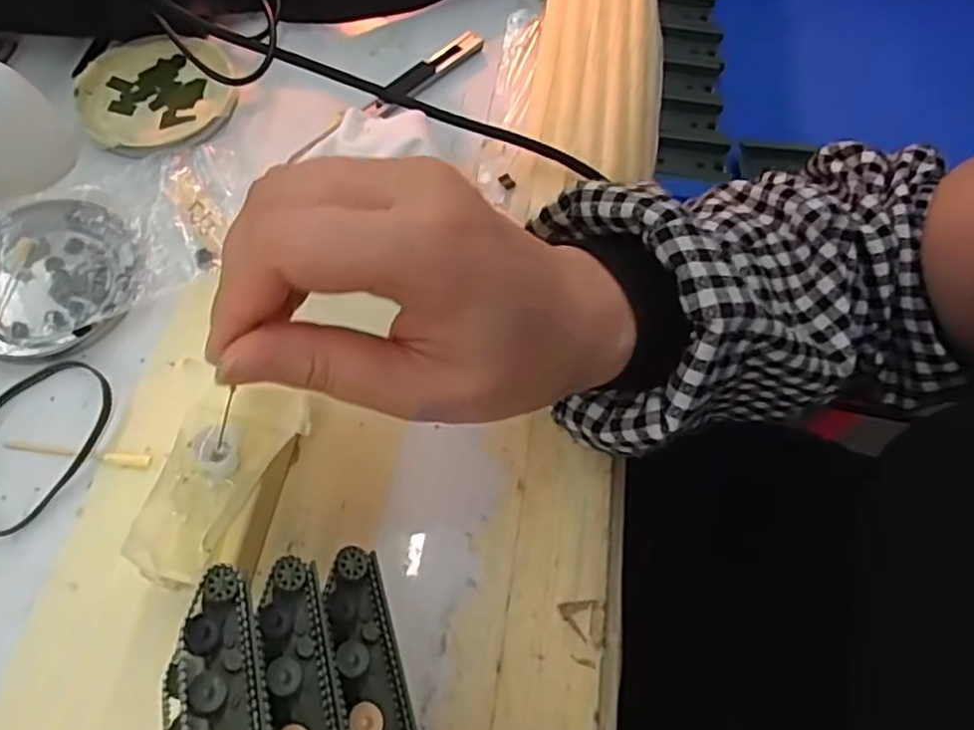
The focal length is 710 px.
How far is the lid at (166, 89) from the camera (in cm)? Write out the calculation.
Endpoints: (74, 96), (239, 96)
Physical size ~ 8.5 cm
Apparent size = 239 - 74 = 165 px
Distance = focal length * physical size / apparent size = 710 * 8.5 / 165 = 36.6 cm
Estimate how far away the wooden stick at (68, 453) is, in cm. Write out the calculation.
Endpoints: (6, 447), (152, 462)
Physical size ~ 5.7 cm
Apparent size = sqrt((152 - 6)**2 + (462 - 447)**2) = 147 px
Distance = focal length * physical size / apparent size = 710 * 5.7 / 147 = 27.5 cm
